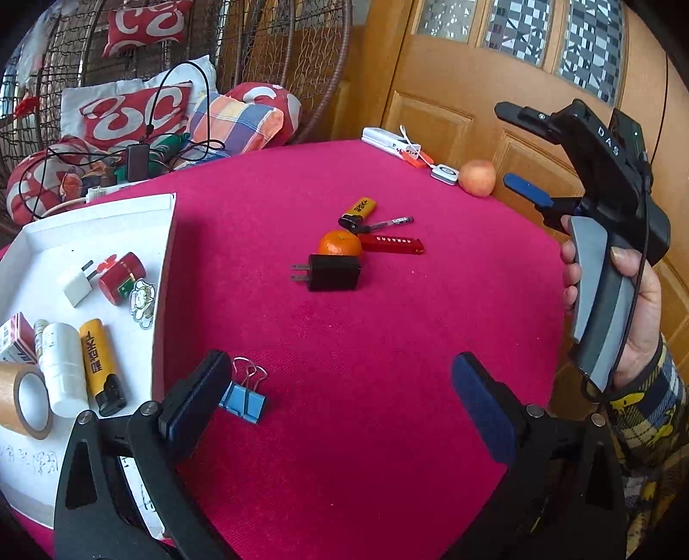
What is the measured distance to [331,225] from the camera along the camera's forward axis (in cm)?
30.9

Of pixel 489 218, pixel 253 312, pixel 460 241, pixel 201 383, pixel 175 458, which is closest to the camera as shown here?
pixel 175 458

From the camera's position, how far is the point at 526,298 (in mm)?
283

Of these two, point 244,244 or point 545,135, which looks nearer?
point 545,135

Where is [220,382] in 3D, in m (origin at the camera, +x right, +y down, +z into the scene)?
(-0.048, 0.040, 0.093)

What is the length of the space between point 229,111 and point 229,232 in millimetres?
416

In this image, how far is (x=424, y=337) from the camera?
0.706 ft

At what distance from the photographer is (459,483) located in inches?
4.98

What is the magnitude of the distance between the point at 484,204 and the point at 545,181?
0.581 feet

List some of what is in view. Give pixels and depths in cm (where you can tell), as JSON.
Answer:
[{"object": "pen", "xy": [388, 223], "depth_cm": 32.6}, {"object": "red lighter", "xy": [392, 244], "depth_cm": 28.5}, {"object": "blue binder clip", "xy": [243, 399], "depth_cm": 14.0}, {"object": "apple", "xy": [477, 178], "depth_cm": 46.6}, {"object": "power bank", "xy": [390, 142], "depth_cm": 58.0}, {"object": "white tray", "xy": [86, 224]}]

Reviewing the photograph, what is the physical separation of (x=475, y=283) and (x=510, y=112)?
0.653ft

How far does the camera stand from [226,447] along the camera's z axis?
125mm

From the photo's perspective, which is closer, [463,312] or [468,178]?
[463,312]

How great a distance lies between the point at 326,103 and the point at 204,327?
0.582 m

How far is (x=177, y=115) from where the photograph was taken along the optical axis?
0.570 metres

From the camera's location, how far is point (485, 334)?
0.229 metres

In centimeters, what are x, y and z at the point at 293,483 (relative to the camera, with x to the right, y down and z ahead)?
(-2.7, 11.5, 11.8)

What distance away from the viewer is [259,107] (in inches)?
17.55
